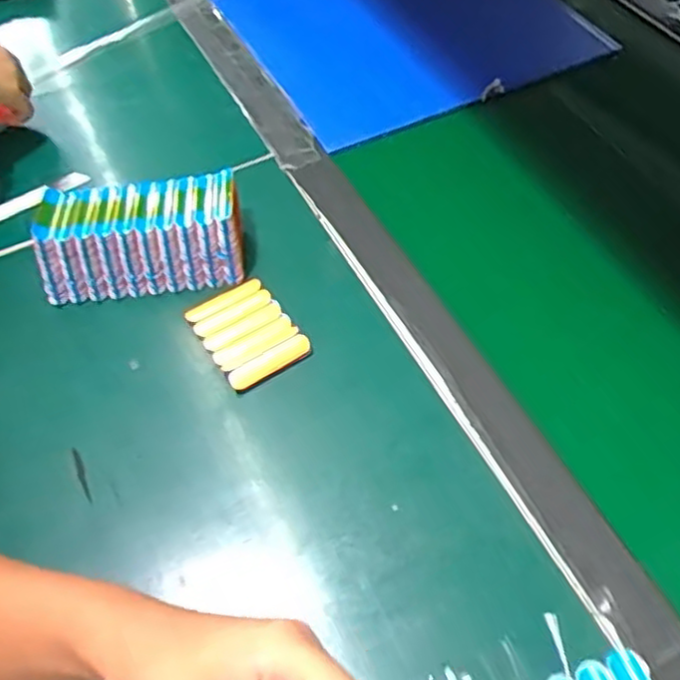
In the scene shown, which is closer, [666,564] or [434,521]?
[434,521]

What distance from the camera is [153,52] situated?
0.741m

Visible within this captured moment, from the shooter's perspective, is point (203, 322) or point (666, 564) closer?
point (203, 322)

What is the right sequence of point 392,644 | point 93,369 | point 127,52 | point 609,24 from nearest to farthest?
point 392,644
point 93,369
point 127,52
point 609,24

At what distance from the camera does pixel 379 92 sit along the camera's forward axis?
0.992 m

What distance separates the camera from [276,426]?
0.486 metres

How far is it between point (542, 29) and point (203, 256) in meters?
0.710

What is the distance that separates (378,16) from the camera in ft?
2.881

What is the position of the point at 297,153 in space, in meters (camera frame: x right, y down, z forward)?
(-0.039, -0.170, 0.645)

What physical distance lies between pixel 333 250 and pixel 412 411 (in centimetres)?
16.4

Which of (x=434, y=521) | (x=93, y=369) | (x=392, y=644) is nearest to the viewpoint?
(x=392, y=644)

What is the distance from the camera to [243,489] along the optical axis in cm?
46.1

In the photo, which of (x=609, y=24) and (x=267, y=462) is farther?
(x=609, y=24)

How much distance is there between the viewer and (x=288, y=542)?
44.1 centimetres

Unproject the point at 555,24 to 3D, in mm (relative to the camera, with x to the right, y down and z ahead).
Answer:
(307, -449, 1009)

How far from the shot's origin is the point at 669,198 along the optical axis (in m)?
0.930

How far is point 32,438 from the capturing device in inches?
19.48

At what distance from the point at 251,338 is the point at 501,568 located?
0.775ft

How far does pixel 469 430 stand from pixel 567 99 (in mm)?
562

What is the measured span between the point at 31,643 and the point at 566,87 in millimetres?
799

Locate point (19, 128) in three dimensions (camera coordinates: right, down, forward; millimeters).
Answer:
(-309, -204, 684)

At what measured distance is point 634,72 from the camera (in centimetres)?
82.9

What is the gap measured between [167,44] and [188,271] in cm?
32.1
